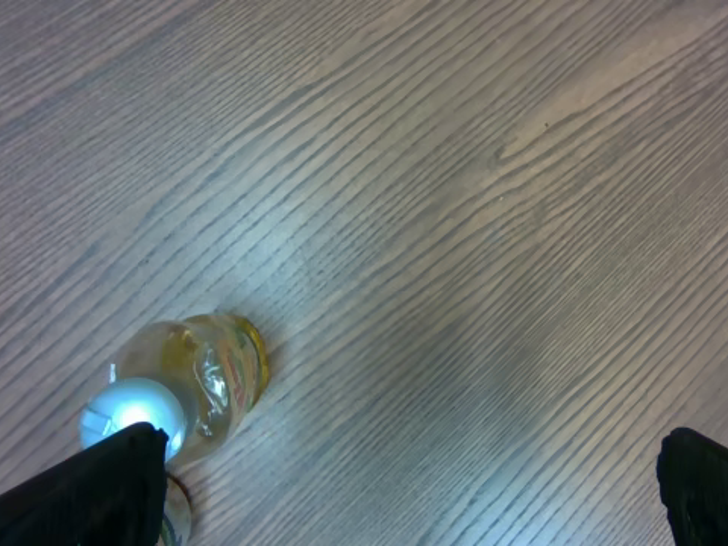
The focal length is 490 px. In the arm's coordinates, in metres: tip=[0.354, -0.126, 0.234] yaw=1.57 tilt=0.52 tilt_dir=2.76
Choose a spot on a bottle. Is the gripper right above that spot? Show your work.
Bottle: at (188, 370)
Spot straight below the gripper: (351, 341)
Offset right in the image ≈ -0.069 m
Offset up in the image ≈ 0.001 m
Image right, in the arm's axes = (cos(yaw), sin(yaw)) = (cos(1.57), sin(1.57)) = (0.001, 1.000)
Image up, in the arm's axes = (-sin(yaw), cos(yaw)) = (-1.000, 0.001)
Move = offset right × image right + offset up × image up = -0.069 × (0.001, 1.000) + 0.001 × (-1.000, 0.001) = (-0.001, -0.069) m
Target = tip + move = (0.354, -0.126) + (-0.001, -0.069) = (0.353, -0.195) m
Distance to move = √((-0.001)² + (-0.069)²) = 0.069 m
Lined up (within 0.02 m)? 0.069 ≥ 0.02, so no
